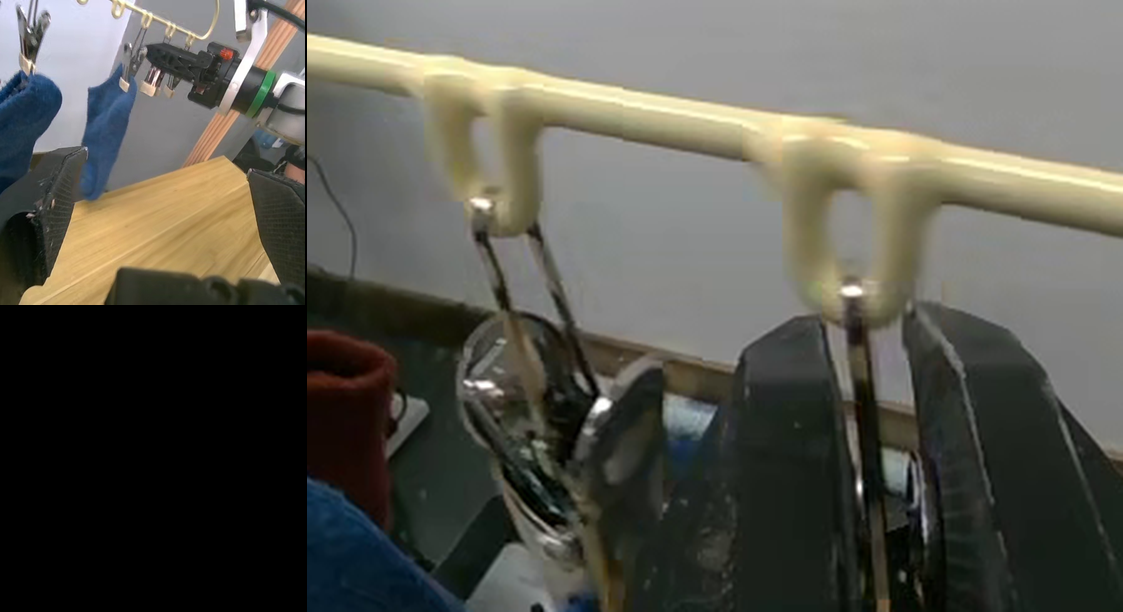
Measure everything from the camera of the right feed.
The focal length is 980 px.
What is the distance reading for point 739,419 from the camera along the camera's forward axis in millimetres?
77

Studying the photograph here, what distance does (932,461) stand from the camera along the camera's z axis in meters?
0.080

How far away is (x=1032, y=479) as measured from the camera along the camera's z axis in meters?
0.068

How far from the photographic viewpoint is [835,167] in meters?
0.106

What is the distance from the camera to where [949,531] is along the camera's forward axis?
7.3 centimetres

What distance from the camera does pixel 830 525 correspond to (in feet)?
0.214

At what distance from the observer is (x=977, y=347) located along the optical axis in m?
0.085

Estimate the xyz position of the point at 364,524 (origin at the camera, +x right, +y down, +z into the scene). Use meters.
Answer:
(-0.064, 0.040, 0.187)

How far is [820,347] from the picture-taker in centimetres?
8.6

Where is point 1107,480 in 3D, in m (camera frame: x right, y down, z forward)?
(0.028, 0.013, 0.069)

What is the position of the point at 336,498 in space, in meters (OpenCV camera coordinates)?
(-0.070, 0.035, 0.187)

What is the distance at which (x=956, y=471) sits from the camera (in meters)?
0.073
